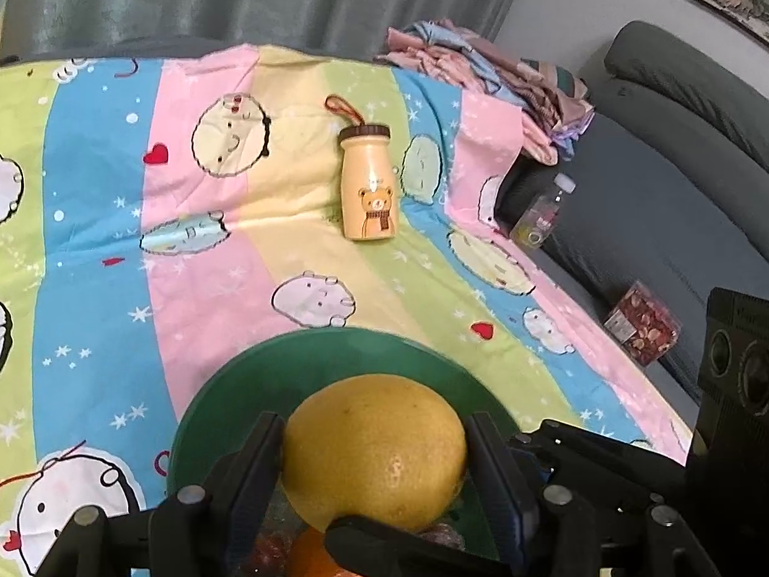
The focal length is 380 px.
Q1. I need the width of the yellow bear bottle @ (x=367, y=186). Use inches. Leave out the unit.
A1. 2.5

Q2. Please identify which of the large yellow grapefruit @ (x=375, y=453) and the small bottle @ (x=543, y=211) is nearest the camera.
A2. large yellow grapefruit

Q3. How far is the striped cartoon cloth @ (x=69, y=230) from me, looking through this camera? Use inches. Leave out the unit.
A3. 11.5

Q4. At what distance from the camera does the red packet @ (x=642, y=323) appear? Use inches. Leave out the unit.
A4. 20.6

